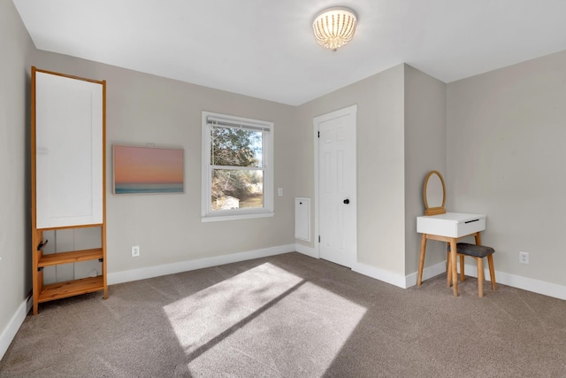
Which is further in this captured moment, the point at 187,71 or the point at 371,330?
the point at 187,71

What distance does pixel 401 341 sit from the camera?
1.91 meters

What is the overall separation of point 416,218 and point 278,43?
2.35m

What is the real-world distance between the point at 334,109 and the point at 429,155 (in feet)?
4.44

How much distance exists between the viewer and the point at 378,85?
3.15 m

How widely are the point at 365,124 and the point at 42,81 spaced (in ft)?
10.7

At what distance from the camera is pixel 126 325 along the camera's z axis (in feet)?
7.01

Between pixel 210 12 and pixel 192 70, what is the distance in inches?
43.9

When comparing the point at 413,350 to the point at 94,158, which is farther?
the point at 94,158

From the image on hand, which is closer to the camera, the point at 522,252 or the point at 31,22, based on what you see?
the point at 31,22

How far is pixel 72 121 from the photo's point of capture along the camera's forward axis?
2.45 m

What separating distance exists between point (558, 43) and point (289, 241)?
382 cm

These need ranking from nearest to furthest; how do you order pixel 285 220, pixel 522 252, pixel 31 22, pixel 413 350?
pixel 413 350 → pixel 31 22 → pixel 522 252 → pixel 285 220

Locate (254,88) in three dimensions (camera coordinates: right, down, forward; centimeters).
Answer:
(-39, -136, 367)

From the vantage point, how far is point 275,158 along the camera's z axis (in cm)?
424

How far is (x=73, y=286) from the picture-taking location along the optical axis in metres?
2.57

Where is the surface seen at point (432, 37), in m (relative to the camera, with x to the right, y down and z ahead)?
(1.34, -1.36, 2.42)

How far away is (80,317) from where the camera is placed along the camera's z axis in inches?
88.7

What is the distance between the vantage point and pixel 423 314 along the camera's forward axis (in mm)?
2295

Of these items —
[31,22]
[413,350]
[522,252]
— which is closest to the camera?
[413,350]

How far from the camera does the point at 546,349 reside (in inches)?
71.6

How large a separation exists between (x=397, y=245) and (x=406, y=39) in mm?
2058

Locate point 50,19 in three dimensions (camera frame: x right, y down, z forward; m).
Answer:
(-1.88, -1.38, 2.18)
